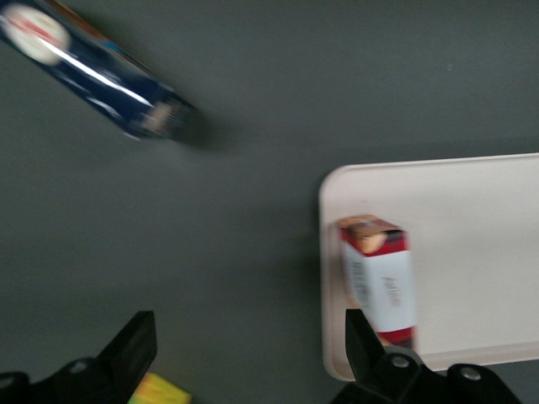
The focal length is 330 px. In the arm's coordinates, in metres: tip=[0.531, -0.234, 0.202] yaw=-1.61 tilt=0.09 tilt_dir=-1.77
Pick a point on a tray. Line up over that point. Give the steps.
Tray: at (472, 210)
Spot straight below the gripper: (244, 223)
Error right in the image ~ 0.260 m
Error up in the image ~ 0.007 m
Image right, in the arm's axes = (cos(yaw), sin(yaw)) = (cos(-1.61), sin(-1.61)) = (-0.039, -0.999)
Image up, in the arm's axes = (-sin(yaw), cos(yaw)) = (0.999, -0.039)
Move = error right * image right + error up * image up = 0.260 * (-0.039, -0.999) + 0.007 * (0.999, -0.039) = (-0.003, -0.260) m
New position = tip + move = (0.531, -0.234) + (-0.003, -0.260) = (0.528, -0.494) m
Length of the move = sqrt((-0.003)**2 + (-0.260)**2) = 0.260 m
Lined up to begin with (within 0.02 m)? 0.260 >= 0.02, so no
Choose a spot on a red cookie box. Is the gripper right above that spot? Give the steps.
Red cookie box: at (379, 282)
Spot straight below the gripper: (244, 223)
Error right in the image ~ 0.111 m
Error up in the image ~ -0.032 m
Image right, in the arm's axes = (cos(yaw), sin(yaw)) = (cos(-1.61), sin(-1.61)) = (-0.039, -0.999)
Image up, in the arm's axes = (-sin(yaw), cos(yaw)) = (0.999, -0.039)
Move = error right * image right + error up * image up = 0.111 * (-0.039, -0.999) + (-0.032) * (0.999, -0.039) = (-0.036, -0.110) m
New position = tip + move = (0.531, -0.234) + (-0.036, -0.110) = (0.495, -0.344) m
Length of the move = sqrt((-0.036)**2 + (-0.110)**2) = 0.116 m
Lined up (within 0.02 m)? 0.116 >= 0.02, so no
